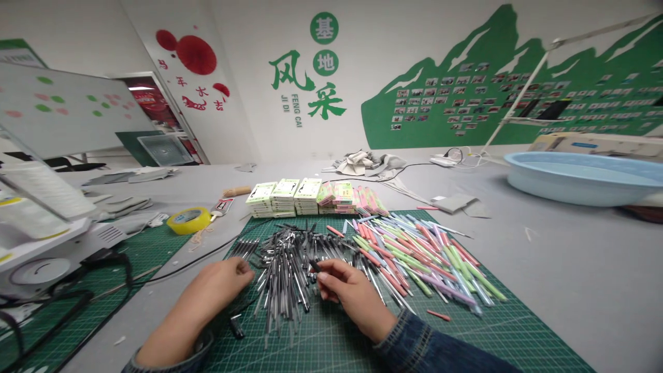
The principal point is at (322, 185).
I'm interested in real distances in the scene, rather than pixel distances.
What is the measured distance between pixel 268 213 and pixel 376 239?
36.4cm

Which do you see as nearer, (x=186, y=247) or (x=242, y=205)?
(x=186, y=247)

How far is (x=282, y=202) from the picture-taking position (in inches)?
20.89

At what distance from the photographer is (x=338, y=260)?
28.5 centimetres

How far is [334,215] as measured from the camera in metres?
0.569

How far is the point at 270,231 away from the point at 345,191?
0.302 metres

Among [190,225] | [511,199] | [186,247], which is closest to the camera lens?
[186,247]

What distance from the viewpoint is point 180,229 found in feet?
1.721

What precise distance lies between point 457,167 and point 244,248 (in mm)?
1176

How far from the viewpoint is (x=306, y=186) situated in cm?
59.1

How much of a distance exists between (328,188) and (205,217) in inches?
17.86

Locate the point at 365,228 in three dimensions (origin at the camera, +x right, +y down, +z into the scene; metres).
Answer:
(0.126, 0.169, 0.475)

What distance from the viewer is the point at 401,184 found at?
75.6 centimetres

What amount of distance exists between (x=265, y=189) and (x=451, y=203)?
683 millimetres

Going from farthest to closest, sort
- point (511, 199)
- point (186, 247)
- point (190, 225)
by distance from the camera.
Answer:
point (511, 199) > point (190, 225) > point (186, 247)

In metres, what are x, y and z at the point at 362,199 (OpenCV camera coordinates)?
(0.143, 0.067, 0.575)

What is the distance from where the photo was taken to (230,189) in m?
0.755

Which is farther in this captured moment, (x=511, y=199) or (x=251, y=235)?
(x=511, y=199)

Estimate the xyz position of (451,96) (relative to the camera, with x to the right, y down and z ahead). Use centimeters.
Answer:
(204.6, -187.9, 254.3)

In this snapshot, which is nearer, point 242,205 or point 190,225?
point 190,225

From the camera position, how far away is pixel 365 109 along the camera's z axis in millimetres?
2733

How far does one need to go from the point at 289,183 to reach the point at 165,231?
1.572ft

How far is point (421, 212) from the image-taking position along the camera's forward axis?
55.7 centimetres
